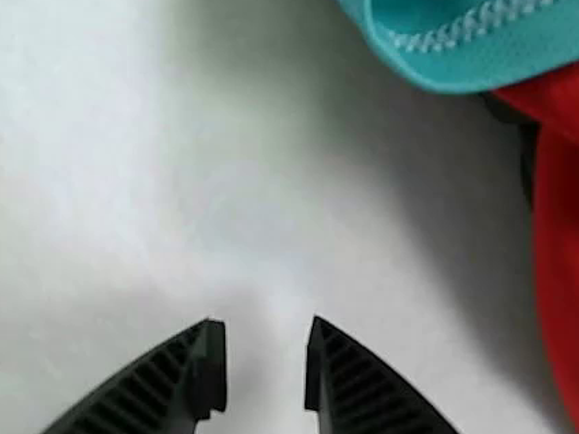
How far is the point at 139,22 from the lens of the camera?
15.6 centimetres

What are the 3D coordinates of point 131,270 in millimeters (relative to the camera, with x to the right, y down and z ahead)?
(-37, 13, 143)

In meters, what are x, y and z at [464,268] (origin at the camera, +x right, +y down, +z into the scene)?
(0.041, 0.012, 0.147)

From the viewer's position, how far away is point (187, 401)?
10.9cm

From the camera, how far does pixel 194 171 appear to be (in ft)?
0.488

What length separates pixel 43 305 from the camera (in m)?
0.140

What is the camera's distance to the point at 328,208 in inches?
5.85

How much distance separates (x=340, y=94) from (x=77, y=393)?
95mm

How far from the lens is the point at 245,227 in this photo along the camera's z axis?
0.481ft

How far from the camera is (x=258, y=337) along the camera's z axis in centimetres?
14.1

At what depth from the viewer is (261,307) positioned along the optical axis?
0.143 metres

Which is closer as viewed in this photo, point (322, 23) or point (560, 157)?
point (560, 157)

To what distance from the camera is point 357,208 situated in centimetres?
14.9

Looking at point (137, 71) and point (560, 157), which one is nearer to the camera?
point (560, 157)

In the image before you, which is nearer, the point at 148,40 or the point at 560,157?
the point at 560,157

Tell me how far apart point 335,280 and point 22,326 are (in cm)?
7.3

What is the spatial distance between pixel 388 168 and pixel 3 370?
102mm

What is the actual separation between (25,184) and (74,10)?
4.6 centimetres

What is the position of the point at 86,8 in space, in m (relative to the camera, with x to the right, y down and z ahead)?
(-0.051, -0.052, 0.156)

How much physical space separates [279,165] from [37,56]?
2.59 inches
